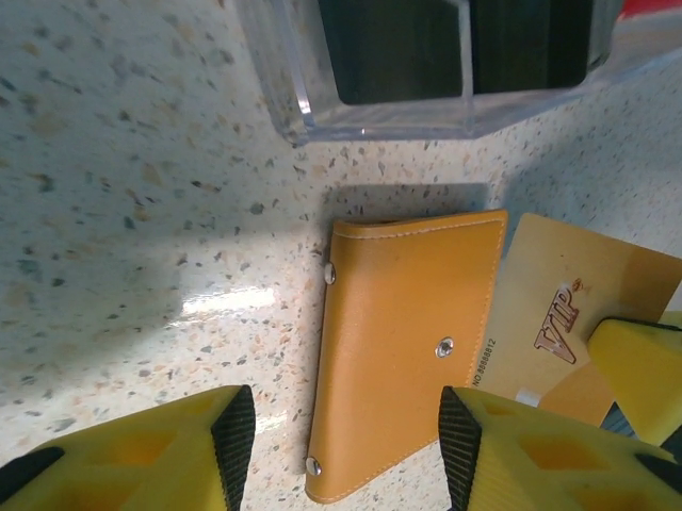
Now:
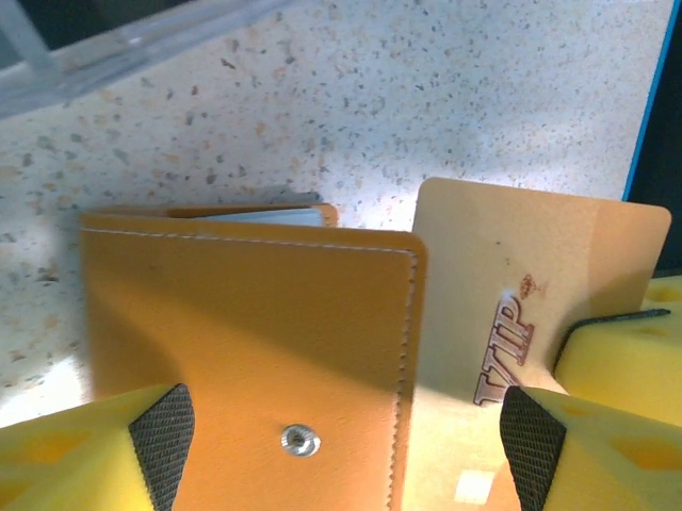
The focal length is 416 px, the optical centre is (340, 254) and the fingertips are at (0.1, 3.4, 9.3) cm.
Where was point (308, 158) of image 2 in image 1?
[490, 186]
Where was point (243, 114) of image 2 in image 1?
[459, 145]
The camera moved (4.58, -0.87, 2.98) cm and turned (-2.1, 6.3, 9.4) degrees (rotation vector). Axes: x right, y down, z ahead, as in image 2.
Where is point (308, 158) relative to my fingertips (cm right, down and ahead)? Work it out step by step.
Same point in image 1: (490, 186)
Lens distortion: small
Corrected for the turn = (490, 186) rotated by (2.1, -6.3, -9.4) degrees = (427, 153)
Parallax in x = 427 - 308 = 119 px
Pixels from centre = 427 - 340 = 87 px
Depth = (focal length * move right - pixels from centre * move ahead) / parallax = (416 * 4.58 - 87 * 2.98) / 119 = (1905.28 - 259.26) / 119 = 1646.02 / 119 = 13.8 cm
Right of the camera = (x - centre x) * depth / focal length = (308 - 340) * 13.8 / 416 = -1.1 cm
Down from the camera = (y - centre y) * depth / focal length = (158 - 254) * 13.8 / 416 = -3.2 cm
From the fingertips = (right, down, depth) - fingertips = (-1.1, -3.2, 13.8) - (0.1, 3.4, 9.3) = (-1.2, -6.6, 4.5) cm
Between the fingers? no
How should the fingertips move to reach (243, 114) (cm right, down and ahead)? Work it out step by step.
Same point in image 1: (459, 145)
Lens distortion: small
Corrected for the turn = (459, 145) rotated by (2.1, -6.3, -9.4) degrees = (392, 117)
Parallax in x = 392 - 243 = 149 px
Pixels from centre = 392 - 340 = 52 px
Depth = (focal length * move right - pixels from centre * move ahead) / parallax = (416 * 4.58 - 52 * 2.98) / 149 = (1905.28 - 154.96) / 149 = 1750.32 / 149 = 11.7 cm
Right of the camera = (x - centre x) * depth / focal length = (243 - 340) * 11.7 / 416 = -2.7 cm
Down from the camera = (y - centre y) * depth / focal length = (114 - 254) * 11.7 / 416 = -3.9 cm
From the fingertips = (right, down, depth) - fingertips = (-2.7, -3.9, 11.7) - (0.1, 3.4, 9.3) = (-2.8, -7.3, 2.4) cm
Between the fingers? no
